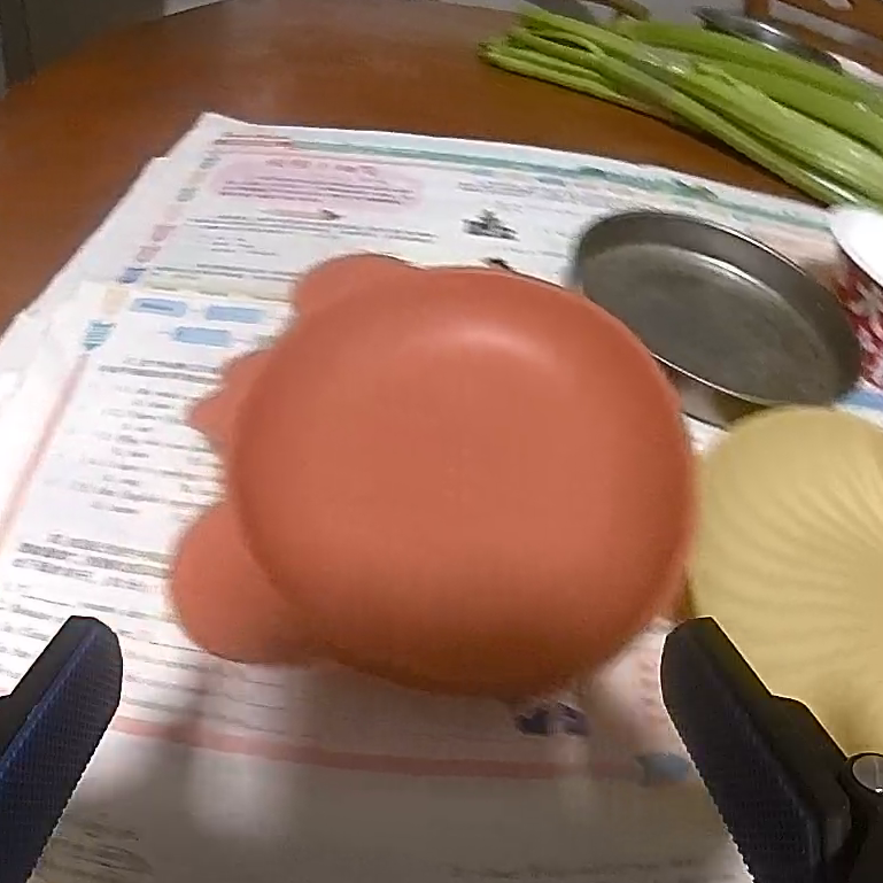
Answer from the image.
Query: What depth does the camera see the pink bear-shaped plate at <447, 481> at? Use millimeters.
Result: Measured from the camera, the pink bear-shaped plate at <447, 481> is 213 millimeters away.
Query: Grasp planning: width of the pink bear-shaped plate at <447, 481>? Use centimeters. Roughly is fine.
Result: The breadth of the pink bear-shaped plate at <447, 481> is about 14 centimeters.
